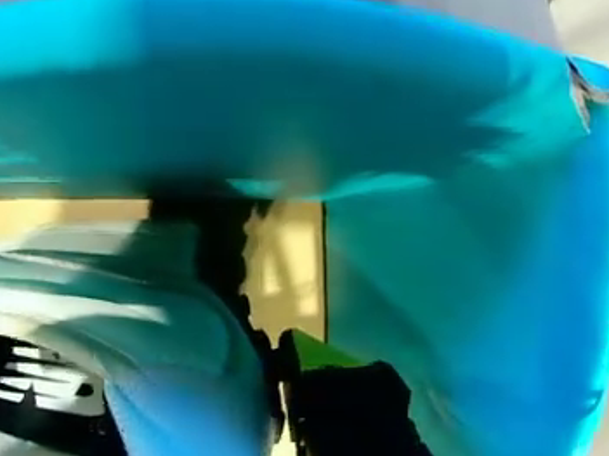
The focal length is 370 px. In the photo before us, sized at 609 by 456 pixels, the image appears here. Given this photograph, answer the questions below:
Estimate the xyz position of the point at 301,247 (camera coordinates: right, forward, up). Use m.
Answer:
(-0.002, 0.168, -0.009)

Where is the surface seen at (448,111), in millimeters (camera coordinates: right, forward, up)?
(22, 51, 17)

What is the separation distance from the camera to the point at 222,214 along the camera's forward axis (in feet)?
0.52

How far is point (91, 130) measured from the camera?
2.30 inches

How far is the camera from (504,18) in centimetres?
21.1

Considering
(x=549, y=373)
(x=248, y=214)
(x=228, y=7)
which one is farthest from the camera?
(x=248, y=214)

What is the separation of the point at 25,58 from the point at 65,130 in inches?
1.13

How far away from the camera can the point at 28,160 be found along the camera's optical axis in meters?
0.07

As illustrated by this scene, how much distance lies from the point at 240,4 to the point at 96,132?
0.04m

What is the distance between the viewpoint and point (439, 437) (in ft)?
0.26

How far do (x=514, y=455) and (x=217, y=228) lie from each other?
13.9 centimetres

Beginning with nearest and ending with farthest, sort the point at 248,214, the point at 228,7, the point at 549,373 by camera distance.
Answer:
the point at 228,7 < the point at 549,373 < the point at 248,214

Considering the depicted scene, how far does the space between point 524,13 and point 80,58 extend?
31.6 cm

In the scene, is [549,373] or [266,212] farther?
[266,212]

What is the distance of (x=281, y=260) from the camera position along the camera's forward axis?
0.17 m

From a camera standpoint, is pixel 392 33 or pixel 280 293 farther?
pixel 280 293

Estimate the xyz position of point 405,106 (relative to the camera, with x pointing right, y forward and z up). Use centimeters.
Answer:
(1.5, 5.0, 1.7)

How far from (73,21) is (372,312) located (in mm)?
118

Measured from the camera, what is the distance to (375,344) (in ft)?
0.40

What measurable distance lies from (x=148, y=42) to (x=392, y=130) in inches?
1.74

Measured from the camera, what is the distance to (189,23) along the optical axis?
29mm

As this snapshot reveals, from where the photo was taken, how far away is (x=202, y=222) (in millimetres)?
156

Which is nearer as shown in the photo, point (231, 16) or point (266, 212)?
point (231, 16)
